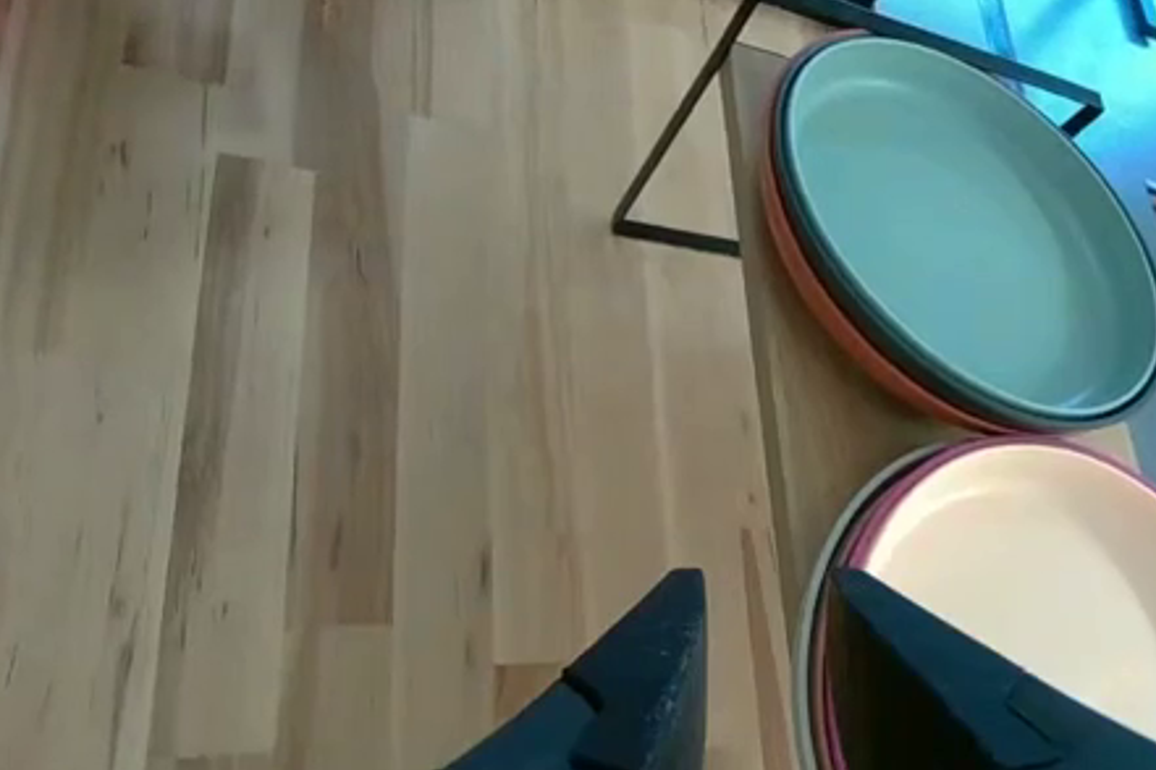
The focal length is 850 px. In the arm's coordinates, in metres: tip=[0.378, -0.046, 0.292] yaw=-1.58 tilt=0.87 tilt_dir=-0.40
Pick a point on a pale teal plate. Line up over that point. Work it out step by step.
Pale teal plate: pixel (971, 234)
Spot straight below the gripper: (434, 766)
Gap right in the picture ≈ 0.176 m
Gap up in the picture ≈ 0.215 m
Picture right, in the arm's axes = (cos(yaw), sin(yaw)) = (cos(-1.58), sin(-1.58)) = (-0.009, -1.000)
Picture up, in the arm's axes = (-sin(yaw), cos(yaw)) = (1.000, -0.009)
Move = gap right * picture right + gap up * picture up = 0.176 * (-0.009, -1.000) + 0.215 * (1.000, -0.009) = (0.213, -0.178) m
New position = tip + move = (0.378, -0.046) + (0.213, -0.178) = (0.591, -0.224) m
Length of the move = sqrt(0.213^2 + (-0.178)^2) = 0.278 m
Lined up before moving (within 0.02 m)? 0.278 >= 0.02, so no
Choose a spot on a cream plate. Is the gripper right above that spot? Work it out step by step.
Cream plate: pixel (1076, 637)
Spot straight below the gripper: (434, 766)
Gap right in the picture ≈ 0.198 m
Gap up in the picture ≈ 0.040 m
Picture right, in the arm's axes = (cos(yaw), sin(yaw)) = (cos(-1.58), sin(-1.58)) = (-0.009, -1.000)
Picture up, in the arm's axes = (-sin(yaw), cos(yaw)) = (1.000, -0.009)
Move = gap right * picture right + gap up * picture up = 0.198 * (-0.009, -1.000) + 0.040 * (1.000, -0.009) = (0.038, -0.198) m
New position = tip + move = (0.378, -0.046) + (0.038, -0.198) = (0.416, -0.244) m
Length of the move = sqrt(0.038^2 + (-0.198)^2) = 0.202 m
Lined up (within 0.02 m)? 0.202 >= 0.02, so no
